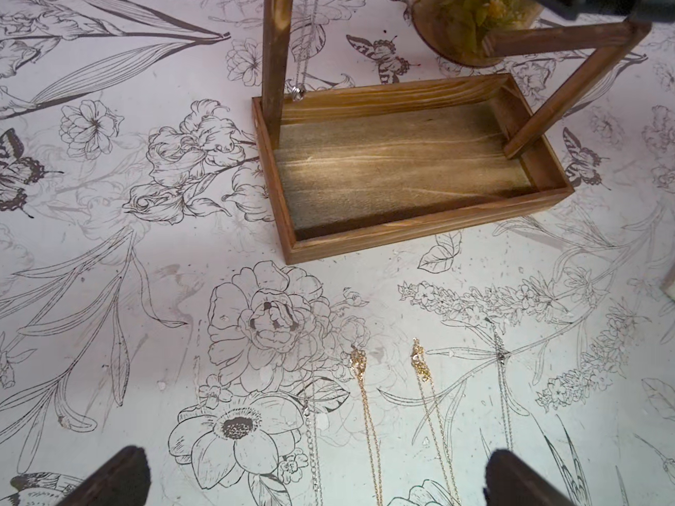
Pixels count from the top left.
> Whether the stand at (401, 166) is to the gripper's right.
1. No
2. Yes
2
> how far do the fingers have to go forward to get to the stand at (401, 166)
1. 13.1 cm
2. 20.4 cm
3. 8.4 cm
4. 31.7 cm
4
